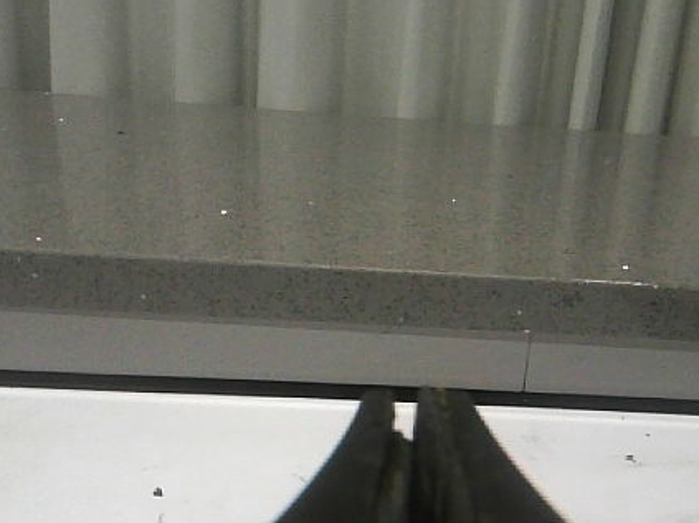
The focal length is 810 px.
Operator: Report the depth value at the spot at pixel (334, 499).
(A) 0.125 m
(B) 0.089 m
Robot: (B)
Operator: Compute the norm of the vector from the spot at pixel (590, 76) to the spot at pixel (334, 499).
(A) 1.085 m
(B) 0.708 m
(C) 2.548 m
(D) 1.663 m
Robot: (A)
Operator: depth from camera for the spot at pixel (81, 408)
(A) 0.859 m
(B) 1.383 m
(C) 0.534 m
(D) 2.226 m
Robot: (C)
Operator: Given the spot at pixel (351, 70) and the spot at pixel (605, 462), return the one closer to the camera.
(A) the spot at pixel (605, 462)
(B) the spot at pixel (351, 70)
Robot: (A)
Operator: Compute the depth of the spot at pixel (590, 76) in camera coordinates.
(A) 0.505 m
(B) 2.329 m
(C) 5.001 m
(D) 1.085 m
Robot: (D)
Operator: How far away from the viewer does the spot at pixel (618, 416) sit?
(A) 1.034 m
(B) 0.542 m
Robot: (B)
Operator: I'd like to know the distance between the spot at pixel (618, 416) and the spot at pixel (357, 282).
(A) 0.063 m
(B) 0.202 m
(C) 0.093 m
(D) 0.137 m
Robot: (B)
